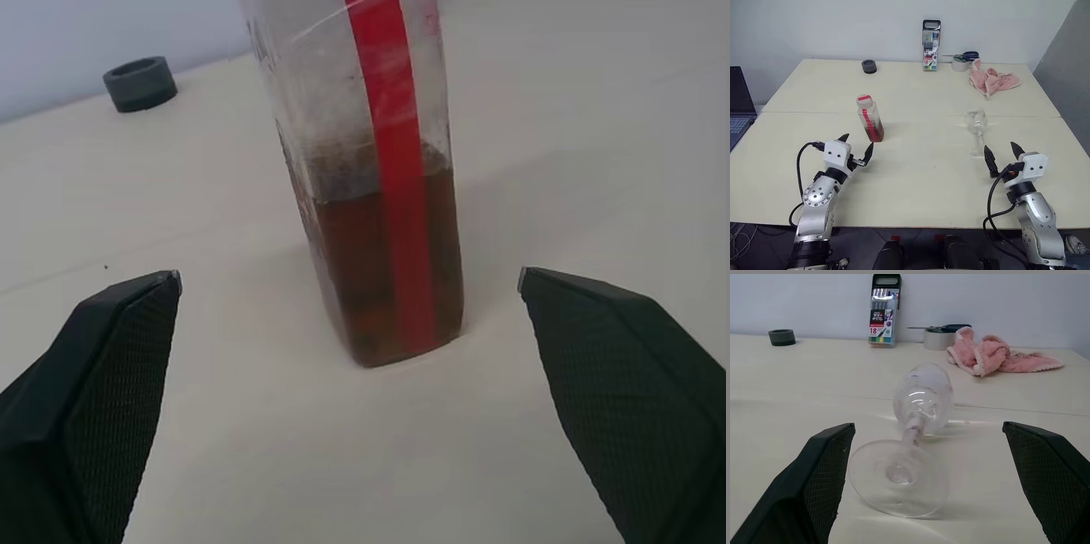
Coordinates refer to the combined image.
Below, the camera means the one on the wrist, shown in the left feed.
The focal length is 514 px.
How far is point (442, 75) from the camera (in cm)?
13.3
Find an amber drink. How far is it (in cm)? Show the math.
Location: (343, 252)
Opposite edges: (283, 149), (448, 131)
Apparent span = √((448 − 283)² + (149 − 131)²) = 166 px
True span ≈ 4.7 cm
Depth = focal length × true span ÷ apparent span = 514 × 4.7 ÷ 166 = 14.6 cm
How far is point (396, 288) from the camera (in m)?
0.159
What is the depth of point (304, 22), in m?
0.120
